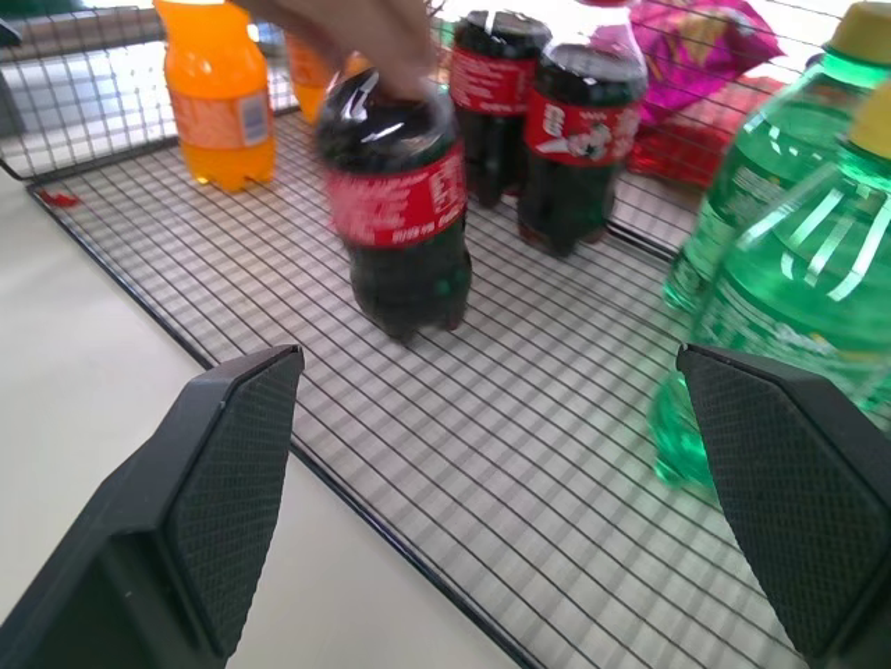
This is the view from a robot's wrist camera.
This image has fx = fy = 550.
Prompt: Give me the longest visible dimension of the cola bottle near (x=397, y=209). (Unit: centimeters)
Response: 12.3cm

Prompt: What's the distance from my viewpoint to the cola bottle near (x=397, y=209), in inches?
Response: 9.0in

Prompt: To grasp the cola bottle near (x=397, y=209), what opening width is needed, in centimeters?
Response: 6.1cm

